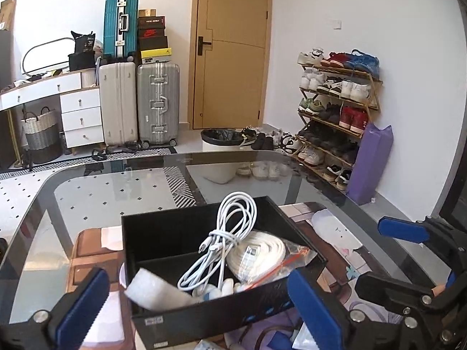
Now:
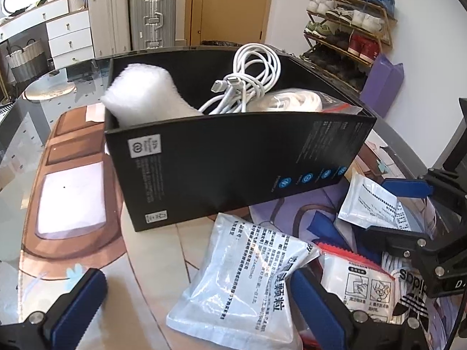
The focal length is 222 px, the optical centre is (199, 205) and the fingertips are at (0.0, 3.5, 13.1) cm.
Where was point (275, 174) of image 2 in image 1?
[241, 316]
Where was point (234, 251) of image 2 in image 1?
out of view
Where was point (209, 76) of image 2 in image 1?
[199, 232]
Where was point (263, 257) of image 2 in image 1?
out of view
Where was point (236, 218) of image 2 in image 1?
[210, 344]
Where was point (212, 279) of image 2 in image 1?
out of view
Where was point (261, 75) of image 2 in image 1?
[239, 223]
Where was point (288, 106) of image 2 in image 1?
[259, 253]
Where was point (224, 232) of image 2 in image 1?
out of view
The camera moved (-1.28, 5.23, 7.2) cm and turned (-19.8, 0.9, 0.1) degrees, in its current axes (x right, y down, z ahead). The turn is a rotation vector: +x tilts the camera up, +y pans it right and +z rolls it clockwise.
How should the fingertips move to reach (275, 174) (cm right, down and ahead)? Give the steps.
Same point in image 1: (241, 316)
Lens distortion: too large to triangulate
Depth ≈ 13.1 cm
Right of the camera ≈ 4.7 cm
Down from the camera ≈ -1.9 cm
From the fingertips = (right, down, depth) − fingertips = (4.7, -1.9, 13.1) − (0.0, 3.5, 13.1) = (4.7, -5.4, 0.0) cm
Would closing now pinch that exact spot? no
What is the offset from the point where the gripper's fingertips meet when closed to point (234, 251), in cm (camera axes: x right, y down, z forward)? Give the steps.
Same point in image 1: out of view, so can't triangulate
Depth ≈ 11.7 cm
Right of the camera = (x − centre x) × depth ÷ focal length = (234 − 199) × 11.7 ÷ 222 = 1.8 cm
Down from the camera = (y − centre y) × depth ÷ focal length = (251 − 205) × 11.7 ÷ 222 = 2.4 cm
From the fingertips = (right, down, depth) − fingertips = (1.8, 2.4, 11.7) − (0.0, 3.5, 13.1) = (1.8, -1.1, -1.4) cm
Would closing now pinch that exact spot? maybe
